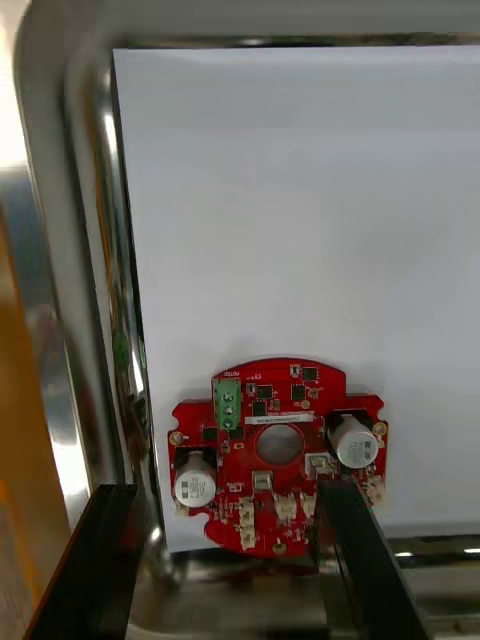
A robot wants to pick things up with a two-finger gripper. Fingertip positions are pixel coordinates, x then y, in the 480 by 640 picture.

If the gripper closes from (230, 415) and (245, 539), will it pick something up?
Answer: No

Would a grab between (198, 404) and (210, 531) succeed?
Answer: Yes

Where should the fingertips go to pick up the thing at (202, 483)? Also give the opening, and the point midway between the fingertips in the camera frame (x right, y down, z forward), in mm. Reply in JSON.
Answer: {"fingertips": [[148, 469], [243, 472]], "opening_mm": 38, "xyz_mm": [-14, 64, 157]}

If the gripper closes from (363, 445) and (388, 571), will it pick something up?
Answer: No

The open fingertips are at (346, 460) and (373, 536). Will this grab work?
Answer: No

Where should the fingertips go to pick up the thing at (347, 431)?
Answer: [[337, 389], [361, 472]]

